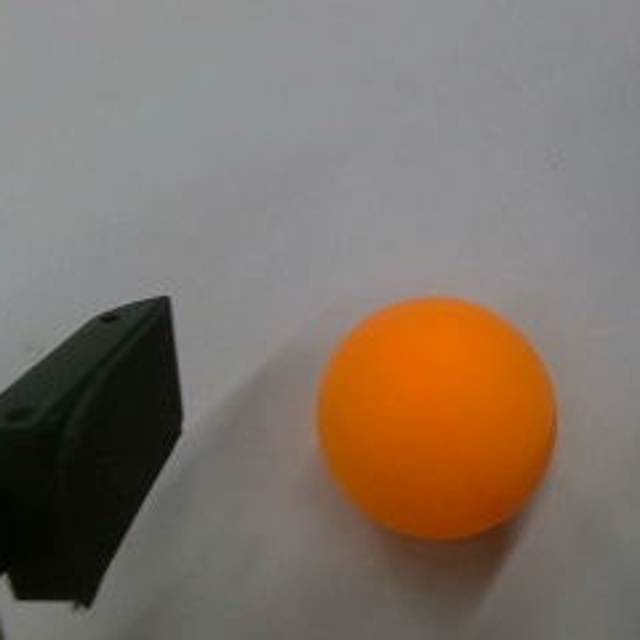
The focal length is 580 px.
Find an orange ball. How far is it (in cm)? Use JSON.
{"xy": [438, 417], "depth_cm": 8.3}
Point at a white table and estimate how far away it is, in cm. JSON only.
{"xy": [332, 137], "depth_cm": 16.2}
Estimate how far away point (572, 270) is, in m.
0.145
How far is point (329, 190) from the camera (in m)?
0.151
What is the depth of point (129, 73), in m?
0.168
